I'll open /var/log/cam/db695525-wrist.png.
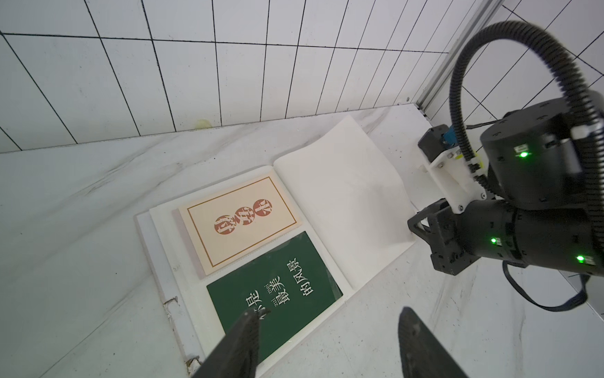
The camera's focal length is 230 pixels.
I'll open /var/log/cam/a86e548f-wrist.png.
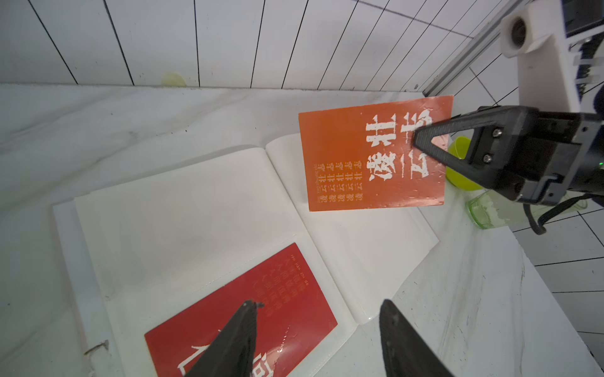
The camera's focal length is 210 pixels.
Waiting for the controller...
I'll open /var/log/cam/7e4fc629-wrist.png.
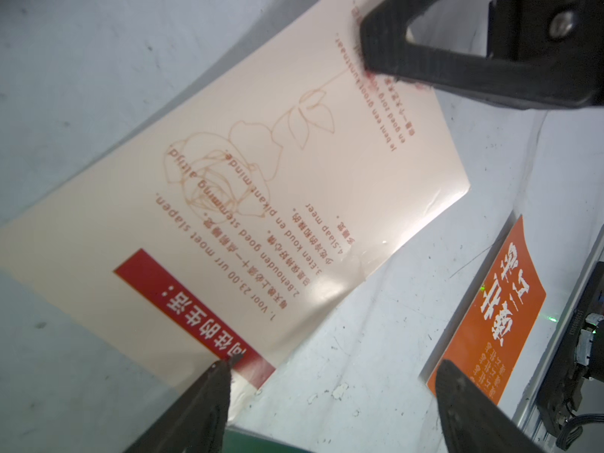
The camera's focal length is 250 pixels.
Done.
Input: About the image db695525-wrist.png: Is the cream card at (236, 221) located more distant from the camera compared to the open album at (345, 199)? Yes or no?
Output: No
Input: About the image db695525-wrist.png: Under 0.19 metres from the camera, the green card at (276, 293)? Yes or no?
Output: No
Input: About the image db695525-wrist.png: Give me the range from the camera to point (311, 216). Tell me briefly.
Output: 0.371 metres.
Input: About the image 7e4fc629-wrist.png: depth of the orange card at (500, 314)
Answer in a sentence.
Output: I'd say 0.185 metres.
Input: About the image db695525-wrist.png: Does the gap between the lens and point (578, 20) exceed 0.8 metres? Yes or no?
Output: No
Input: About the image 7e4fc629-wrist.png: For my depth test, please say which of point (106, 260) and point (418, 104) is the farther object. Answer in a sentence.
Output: That would be point (418, 104).
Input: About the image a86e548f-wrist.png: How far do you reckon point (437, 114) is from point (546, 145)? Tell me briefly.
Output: Roughly 0.078 metres.
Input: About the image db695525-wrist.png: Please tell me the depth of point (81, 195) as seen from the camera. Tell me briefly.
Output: Maybe 0.320 metres.
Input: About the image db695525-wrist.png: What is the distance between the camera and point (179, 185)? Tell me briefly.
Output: 0.356 metres or so.
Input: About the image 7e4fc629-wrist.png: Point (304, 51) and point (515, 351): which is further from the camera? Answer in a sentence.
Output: My answer is point (515, 351).
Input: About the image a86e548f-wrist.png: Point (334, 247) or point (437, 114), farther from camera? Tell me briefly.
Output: Looks like point (334, 247).
